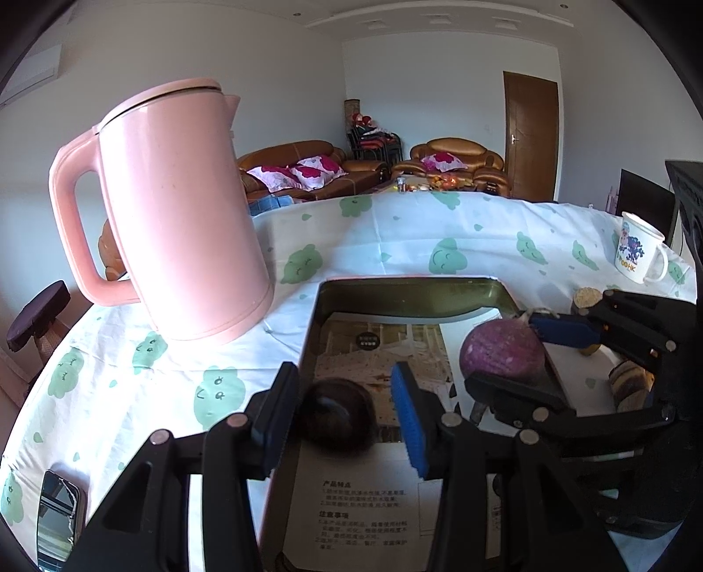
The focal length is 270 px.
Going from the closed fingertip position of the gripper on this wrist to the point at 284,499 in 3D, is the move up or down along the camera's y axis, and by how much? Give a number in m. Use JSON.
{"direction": "down", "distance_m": 0.060}

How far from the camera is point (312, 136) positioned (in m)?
3.175

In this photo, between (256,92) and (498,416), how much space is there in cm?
337.9

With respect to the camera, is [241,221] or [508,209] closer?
[241,221]

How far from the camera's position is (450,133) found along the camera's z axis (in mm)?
3240

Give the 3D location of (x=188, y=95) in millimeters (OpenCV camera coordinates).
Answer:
(-113, -149, 127)

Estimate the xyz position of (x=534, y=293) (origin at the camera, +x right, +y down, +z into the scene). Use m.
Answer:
(0.211, -0.009, 0.243)

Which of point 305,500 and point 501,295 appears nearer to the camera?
point 305,500

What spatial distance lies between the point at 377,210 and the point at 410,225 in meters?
0.048

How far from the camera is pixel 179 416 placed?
161 mm

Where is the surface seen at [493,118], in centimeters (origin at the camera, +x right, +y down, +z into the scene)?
(218.2, -267.1, 280.5)

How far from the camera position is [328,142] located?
3.257 meters

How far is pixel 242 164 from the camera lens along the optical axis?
2202 mm

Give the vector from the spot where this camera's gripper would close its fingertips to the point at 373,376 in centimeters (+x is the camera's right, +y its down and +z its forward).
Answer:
(2.1, 1.8, 5.2)

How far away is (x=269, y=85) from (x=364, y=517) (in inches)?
140.69

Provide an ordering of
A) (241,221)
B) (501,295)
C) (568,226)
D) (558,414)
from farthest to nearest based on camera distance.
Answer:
(568,226)
(241,221)
(501,295)
(558,414)

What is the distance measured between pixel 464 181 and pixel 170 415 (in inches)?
101.92

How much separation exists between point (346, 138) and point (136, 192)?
445.9 cm

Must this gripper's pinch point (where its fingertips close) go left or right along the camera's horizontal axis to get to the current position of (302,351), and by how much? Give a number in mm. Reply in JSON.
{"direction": "left", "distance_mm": 23}

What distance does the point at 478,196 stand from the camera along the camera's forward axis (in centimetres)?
34.4

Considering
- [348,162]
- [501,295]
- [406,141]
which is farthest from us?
[406,141]

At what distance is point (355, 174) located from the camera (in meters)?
2.922

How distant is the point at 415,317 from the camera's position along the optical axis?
228mm

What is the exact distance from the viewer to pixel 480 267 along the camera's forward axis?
0.948ft

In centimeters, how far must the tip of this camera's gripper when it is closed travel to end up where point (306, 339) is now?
3.5

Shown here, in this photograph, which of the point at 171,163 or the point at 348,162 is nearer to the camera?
the point at 171,163

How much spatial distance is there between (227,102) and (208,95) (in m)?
0.033
